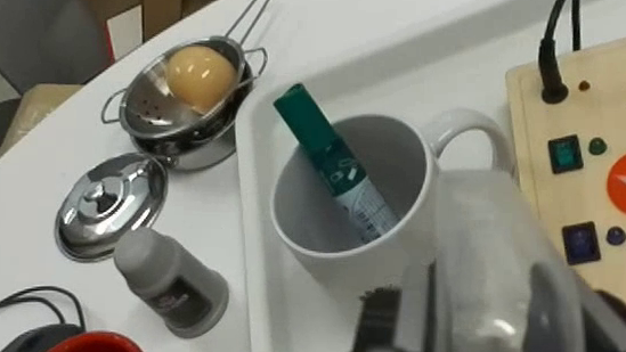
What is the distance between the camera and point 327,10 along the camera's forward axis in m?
0.660

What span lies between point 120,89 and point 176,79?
122 millimetres

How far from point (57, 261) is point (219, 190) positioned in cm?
13.9

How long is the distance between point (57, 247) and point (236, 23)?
232 millimetres

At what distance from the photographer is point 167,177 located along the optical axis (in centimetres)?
63.1

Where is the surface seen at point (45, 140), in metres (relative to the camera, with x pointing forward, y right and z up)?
(0.735, -0.233, 0.030)

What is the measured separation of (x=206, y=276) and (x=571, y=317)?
0.384m

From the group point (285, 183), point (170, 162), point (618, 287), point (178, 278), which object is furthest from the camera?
point (170, 162)

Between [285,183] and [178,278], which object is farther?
[178,278]

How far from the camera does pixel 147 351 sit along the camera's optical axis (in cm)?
53.9

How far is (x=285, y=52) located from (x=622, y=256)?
0.335m

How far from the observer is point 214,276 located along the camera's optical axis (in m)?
0.527

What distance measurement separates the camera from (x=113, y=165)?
654mm

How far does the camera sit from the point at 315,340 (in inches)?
19.03

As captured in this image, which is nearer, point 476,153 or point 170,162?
point 476,153

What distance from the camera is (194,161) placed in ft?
2.009

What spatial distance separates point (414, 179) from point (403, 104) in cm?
15.1

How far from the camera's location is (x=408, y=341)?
13.4cm

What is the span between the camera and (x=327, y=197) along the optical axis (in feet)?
1.436

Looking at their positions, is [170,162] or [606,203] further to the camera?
[170,162]

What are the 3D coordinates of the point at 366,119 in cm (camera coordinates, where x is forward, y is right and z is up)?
(42.4, 2.7, 2.8)

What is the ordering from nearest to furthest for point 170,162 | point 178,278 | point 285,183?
1. point 285,183
2. point 178,278
3. point 170,162

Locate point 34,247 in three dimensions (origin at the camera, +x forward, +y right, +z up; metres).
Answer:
(0.651, -0.216, -0.056)
